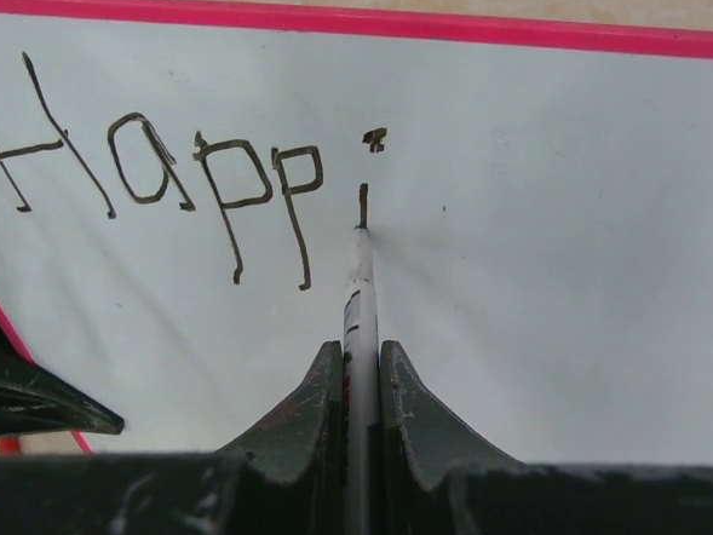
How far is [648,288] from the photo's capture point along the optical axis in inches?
6.98

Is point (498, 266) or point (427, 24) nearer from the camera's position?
point (427, 24)

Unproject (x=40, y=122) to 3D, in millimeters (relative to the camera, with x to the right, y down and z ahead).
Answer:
(-106, -48, 181)

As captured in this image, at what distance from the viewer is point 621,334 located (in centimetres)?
19.2

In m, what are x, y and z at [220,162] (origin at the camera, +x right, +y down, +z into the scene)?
(-0.045, -0.035, 0.178)

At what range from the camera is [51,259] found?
22.3 cm

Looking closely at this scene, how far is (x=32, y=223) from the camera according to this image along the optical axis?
21.2 cm

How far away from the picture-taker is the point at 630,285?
0.18 m

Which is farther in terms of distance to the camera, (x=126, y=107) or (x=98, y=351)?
(x=98, y=351)

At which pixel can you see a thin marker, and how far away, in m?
[361, 288], 0.155 m

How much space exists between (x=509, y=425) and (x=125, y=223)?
0.18 metres

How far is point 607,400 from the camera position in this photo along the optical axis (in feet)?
0.71

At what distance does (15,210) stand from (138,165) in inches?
2.50

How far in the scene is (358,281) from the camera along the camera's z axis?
0.16 metres

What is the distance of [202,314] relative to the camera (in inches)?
8.98

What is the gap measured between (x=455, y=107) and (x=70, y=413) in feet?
0.84

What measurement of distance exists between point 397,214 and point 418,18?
0.06m
